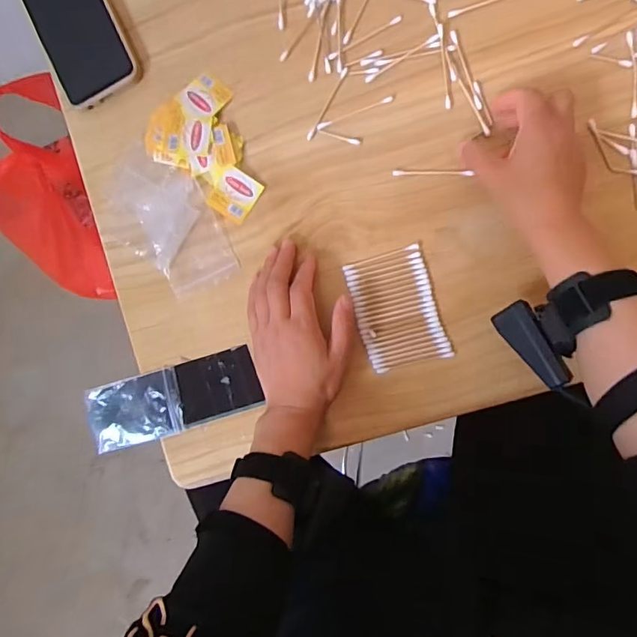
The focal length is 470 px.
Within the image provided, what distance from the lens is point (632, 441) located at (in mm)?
307

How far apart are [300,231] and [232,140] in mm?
106

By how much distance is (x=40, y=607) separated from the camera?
1.235m

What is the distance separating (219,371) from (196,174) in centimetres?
18.6

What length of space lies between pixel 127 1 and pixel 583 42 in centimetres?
42.0

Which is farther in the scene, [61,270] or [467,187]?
[61,270]

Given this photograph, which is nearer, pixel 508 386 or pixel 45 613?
pixel 508 386

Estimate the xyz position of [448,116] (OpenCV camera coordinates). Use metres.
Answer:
(0.115, -0.179, 0.418)

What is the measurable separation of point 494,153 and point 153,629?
41.5 centimetres

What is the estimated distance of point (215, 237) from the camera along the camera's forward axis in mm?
444

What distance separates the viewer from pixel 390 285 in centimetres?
42.5

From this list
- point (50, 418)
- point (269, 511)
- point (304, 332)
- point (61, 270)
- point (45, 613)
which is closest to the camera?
point (269, 511)

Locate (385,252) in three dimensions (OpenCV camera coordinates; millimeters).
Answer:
(60, -59, 425)

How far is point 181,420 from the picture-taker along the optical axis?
457mm

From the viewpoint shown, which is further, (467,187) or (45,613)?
(45,613)

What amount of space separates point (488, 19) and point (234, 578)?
52.9cm

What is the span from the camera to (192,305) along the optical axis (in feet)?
1.483

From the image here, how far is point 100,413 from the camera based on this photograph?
0.463m

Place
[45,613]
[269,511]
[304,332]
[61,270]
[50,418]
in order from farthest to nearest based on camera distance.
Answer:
[45,613] > [50,418] > [61,270] > [304,332] > [269,511]

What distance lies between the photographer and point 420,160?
422 mm

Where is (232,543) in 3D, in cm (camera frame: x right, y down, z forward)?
(-7.2, 18.8, 39.3)

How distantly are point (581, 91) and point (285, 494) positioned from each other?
1.373 feet

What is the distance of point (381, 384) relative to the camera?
43.1cm
